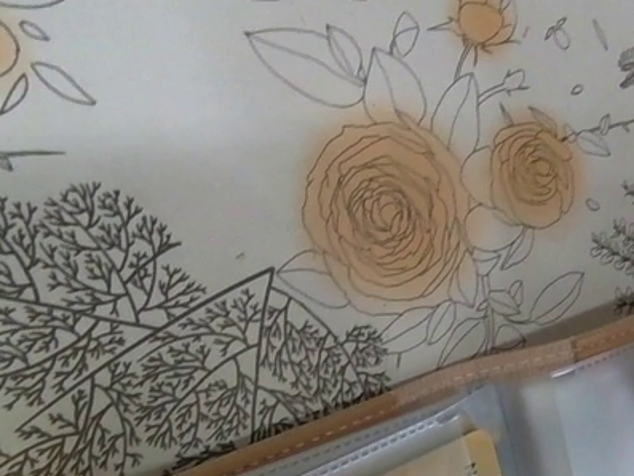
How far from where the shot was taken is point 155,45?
120mm

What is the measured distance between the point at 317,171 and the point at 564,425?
7.6 cm

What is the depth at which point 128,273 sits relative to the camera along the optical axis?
4.40 inches

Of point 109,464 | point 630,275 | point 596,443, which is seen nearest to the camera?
point 109,464

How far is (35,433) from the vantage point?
0.103 meters

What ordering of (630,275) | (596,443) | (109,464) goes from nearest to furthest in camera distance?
(109,464) < (596,443) < (630,275)

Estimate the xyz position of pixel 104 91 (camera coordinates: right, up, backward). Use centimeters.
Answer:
(-3.6, 2.5, -11.5)

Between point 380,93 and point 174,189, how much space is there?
0.160ft

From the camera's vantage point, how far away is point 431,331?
0.132 meters

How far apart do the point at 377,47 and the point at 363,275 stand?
5.0 centimetres

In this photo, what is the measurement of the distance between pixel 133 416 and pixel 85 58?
6.2cm

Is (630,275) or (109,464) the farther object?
(630,275)

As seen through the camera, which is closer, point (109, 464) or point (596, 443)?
point (109, 464)

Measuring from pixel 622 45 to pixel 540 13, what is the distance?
0.096ft

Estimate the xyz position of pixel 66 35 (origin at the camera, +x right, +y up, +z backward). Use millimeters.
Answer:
(-42, 34, -114)

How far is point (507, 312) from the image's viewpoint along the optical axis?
5.52 inches

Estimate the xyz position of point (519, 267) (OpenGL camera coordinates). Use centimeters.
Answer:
(4.8, -0.7, -14.3)

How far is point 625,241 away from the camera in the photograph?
158 millimetres

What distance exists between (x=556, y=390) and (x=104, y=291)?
0.303ft

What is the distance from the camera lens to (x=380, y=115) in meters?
0.135

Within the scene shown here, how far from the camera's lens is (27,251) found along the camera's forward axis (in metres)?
0.107

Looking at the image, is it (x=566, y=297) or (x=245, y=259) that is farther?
(x=566, y=297)

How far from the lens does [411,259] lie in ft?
0.436
